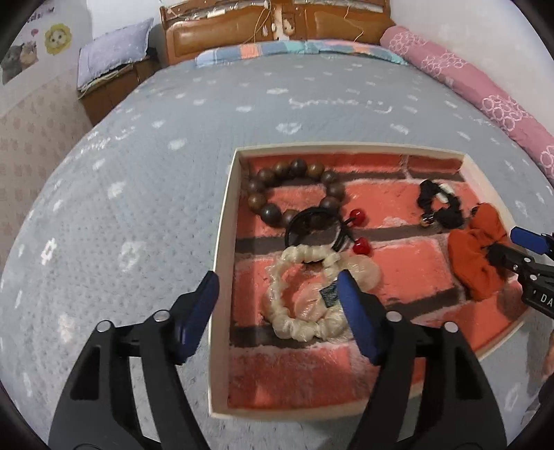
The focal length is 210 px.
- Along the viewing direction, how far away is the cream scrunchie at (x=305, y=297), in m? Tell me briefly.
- Estimated at 0.150 m.
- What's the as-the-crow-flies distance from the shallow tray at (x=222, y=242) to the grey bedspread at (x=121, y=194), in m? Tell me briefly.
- Around 0.212 m, point to point.
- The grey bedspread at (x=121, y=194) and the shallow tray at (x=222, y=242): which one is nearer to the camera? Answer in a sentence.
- The closer one is the shallow tray.
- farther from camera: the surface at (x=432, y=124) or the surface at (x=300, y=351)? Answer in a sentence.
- The surface at (x=432, y=124) is further away.
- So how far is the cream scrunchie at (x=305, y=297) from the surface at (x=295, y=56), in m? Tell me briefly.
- Looks like 1.102 m.
